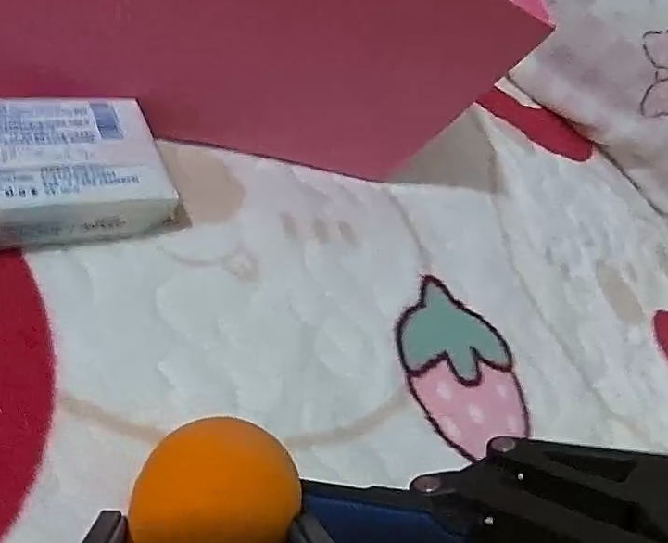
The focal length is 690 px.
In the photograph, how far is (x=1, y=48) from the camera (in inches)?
7.40

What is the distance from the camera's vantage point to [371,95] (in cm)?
25.2

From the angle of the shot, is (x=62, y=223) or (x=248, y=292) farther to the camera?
(x=248, y=292)

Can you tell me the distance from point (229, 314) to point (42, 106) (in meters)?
0.090

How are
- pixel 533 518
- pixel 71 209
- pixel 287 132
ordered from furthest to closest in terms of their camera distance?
pixel 287 132 > pixel 71 209 > pixel 533 518

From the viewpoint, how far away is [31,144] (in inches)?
7.43

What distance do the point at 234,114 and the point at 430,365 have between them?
0.118 m

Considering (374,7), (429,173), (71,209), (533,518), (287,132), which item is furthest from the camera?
(429,173)

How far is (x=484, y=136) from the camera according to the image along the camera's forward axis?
0.375 meters

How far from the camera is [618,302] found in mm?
381

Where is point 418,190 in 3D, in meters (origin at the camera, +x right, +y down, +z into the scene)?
(0.039, -0.038, 0.317)

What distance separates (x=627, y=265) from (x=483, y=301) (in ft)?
0.541

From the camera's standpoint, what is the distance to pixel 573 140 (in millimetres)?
454

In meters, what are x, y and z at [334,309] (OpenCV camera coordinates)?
(0.000, 0.014, 0.250)

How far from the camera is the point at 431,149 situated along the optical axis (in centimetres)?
33.9

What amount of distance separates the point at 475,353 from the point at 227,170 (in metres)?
0.123

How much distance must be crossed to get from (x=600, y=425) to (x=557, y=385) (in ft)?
0.112

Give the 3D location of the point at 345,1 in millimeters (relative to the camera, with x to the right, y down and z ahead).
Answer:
(6, -85, 207)

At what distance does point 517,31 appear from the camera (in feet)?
0.767

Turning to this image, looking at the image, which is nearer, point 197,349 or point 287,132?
point 197,349

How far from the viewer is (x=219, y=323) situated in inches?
8.64

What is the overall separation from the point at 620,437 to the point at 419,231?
0.471 ft

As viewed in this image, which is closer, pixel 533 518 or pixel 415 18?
pixel 533 518
